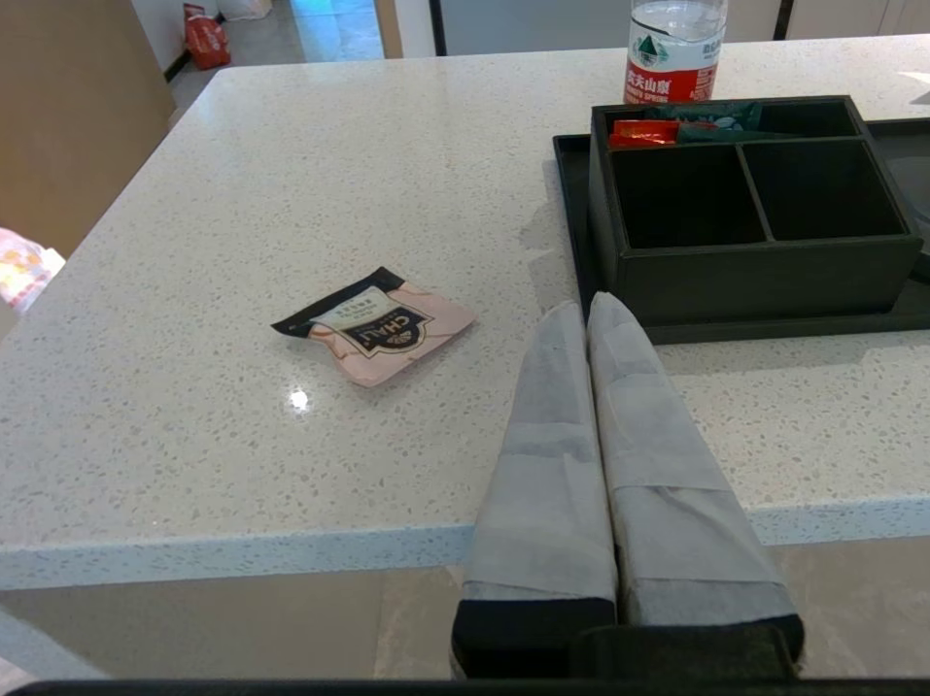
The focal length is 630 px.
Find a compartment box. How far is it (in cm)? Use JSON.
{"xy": [756, 229], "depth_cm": 33.4}
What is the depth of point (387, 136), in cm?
56.1
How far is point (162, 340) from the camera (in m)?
0.387
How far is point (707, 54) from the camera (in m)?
0.395
